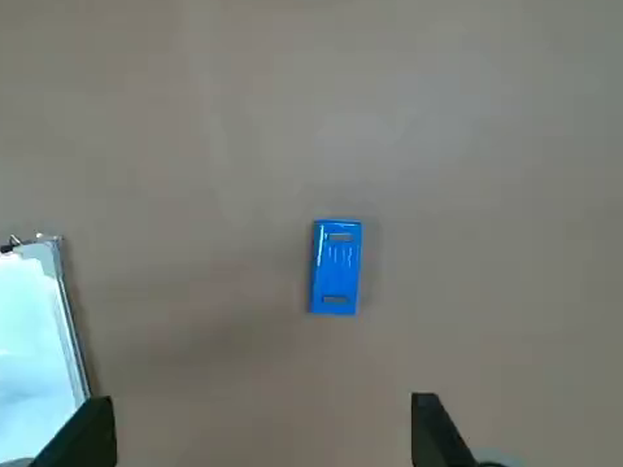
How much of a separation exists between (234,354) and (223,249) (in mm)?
130

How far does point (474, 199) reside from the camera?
0.602m

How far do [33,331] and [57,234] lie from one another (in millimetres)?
123

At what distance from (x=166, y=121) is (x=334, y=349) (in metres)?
0.340

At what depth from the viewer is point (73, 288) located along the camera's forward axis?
0.605 m

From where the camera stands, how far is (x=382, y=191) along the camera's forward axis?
1.965 ft

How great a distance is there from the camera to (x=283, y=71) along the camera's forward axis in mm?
584

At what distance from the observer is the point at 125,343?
0.612m

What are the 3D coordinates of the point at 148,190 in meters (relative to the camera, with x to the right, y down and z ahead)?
(-0.195, -0.052, 0.594)

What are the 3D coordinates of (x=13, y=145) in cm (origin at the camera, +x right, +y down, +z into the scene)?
(-35.8, -10.5, 58.6)

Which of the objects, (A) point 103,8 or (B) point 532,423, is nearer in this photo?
(A) point 103,8

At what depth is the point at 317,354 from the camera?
617mm

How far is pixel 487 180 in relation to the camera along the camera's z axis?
0.600 meters

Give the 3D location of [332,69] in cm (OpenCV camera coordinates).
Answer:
(2.5, -19.2, 58.4)

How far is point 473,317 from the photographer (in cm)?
61.6

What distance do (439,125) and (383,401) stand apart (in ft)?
1.119

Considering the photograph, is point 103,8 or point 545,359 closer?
point 103,8

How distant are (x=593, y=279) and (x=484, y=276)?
0.132m

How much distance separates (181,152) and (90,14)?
7.59 inches

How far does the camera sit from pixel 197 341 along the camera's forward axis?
24.15 inches
